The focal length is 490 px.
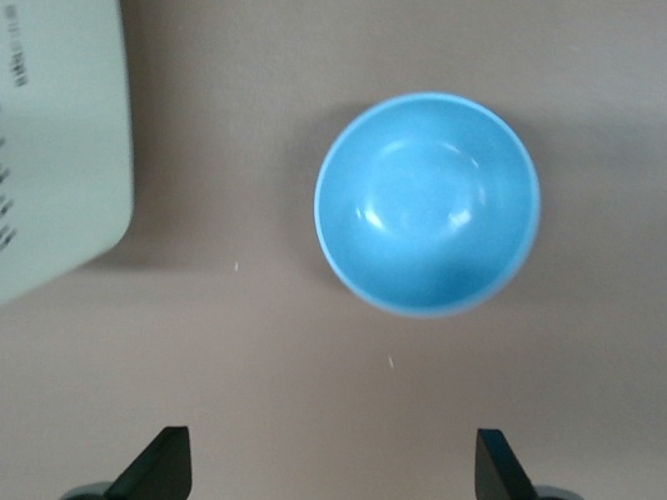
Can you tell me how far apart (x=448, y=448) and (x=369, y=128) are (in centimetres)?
26.6

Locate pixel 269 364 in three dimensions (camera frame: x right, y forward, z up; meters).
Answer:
(-0.050, 0.380, -0.090)

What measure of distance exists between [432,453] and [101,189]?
0.314 m

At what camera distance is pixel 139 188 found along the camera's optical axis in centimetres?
35.1

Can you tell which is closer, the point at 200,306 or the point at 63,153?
the point at 63,153

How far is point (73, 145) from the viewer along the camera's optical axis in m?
0.263

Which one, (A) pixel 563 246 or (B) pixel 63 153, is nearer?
(B) pixel 63 153

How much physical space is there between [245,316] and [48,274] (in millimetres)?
142

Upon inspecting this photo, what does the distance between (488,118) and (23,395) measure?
16.21 inches

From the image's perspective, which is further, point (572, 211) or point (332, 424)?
point (332, 424)

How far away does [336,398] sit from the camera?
384 millimetres

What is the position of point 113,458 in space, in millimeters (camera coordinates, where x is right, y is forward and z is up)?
(-186, 411, -176)

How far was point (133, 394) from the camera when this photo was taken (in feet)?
1.293

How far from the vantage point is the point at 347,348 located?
373 millimetres

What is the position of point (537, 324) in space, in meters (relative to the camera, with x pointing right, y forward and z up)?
(0.155, 0.358, -0.057)

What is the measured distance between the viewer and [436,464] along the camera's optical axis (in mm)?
394

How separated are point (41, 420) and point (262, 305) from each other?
21.5 cm

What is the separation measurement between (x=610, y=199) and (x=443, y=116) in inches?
5.55

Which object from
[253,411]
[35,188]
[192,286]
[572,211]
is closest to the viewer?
[35,188]

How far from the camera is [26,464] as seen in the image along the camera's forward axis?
0.418 metres

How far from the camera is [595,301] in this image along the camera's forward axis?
0.350 meters

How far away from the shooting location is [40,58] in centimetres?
23.5

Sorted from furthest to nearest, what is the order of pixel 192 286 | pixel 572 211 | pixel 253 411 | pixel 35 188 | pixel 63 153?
pixel 253 411 → pixel 192 286 → pixel 572 211 → pixel 63 153 → pixel 35 188
